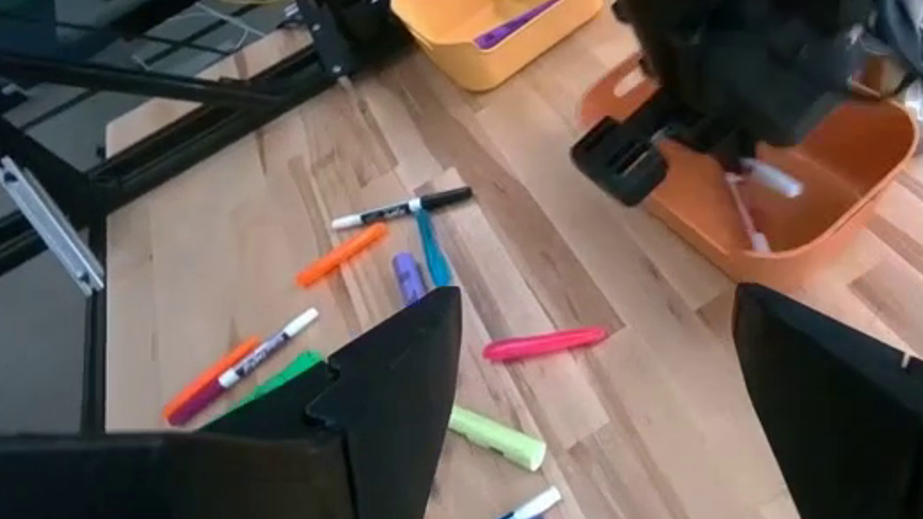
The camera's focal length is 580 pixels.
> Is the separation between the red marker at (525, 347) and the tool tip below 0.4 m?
Yes.
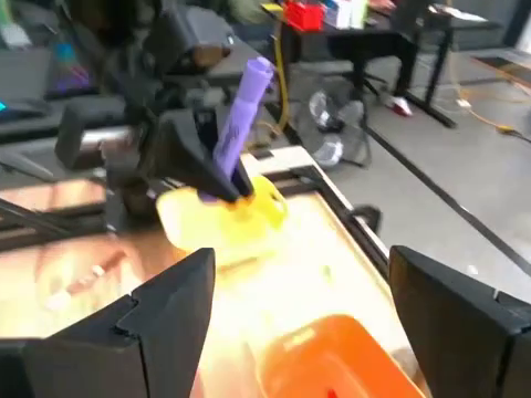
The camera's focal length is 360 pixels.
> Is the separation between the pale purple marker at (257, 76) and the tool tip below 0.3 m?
Yes.
